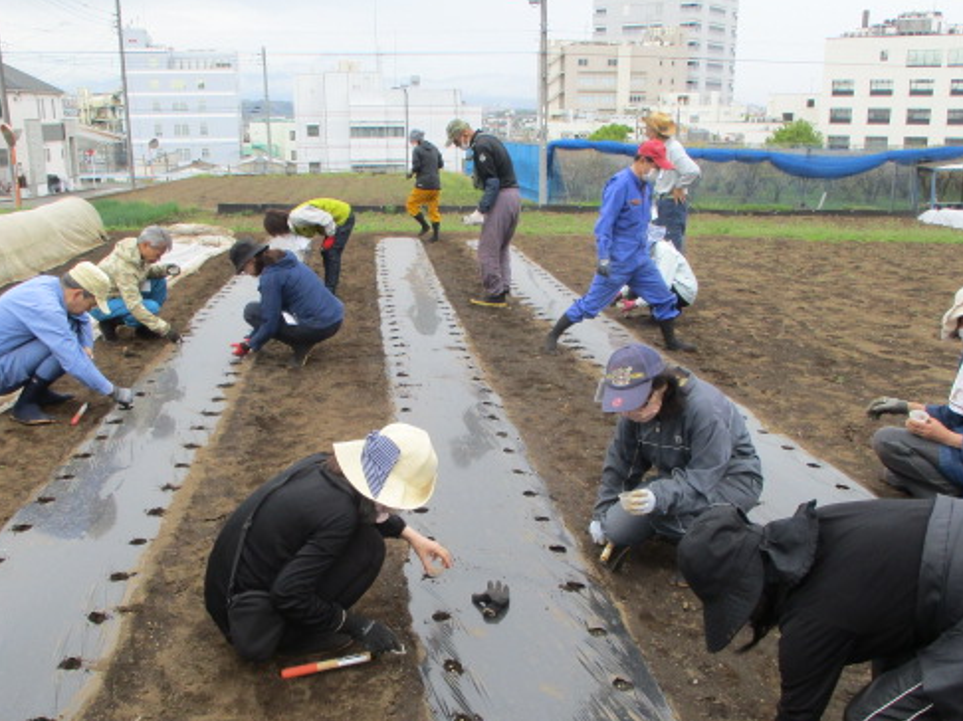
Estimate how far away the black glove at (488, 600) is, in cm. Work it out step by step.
Edge pixels: (490, 580), (490, 619)
Actual size ≈ 13.7 cm
Size in pixels = 619 - 580 = 39 px
Focal length ≈ 920 px
Depth = focal length * actual size / size in pixels = 920 * 13.7 / 39 = 323.2 cm
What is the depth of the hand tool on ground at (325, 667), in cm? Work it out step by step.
Edge pixels: (280, 675), (372, 655)
Actual size ≈ 29.0 cm
Size in pixels = sqrt((372 - 280)^2 + (675 - 655)^2) = 94 px
Depth = focal length * actual size / size in pixels = 920 * 29.0 / 94 = 283.8 cm
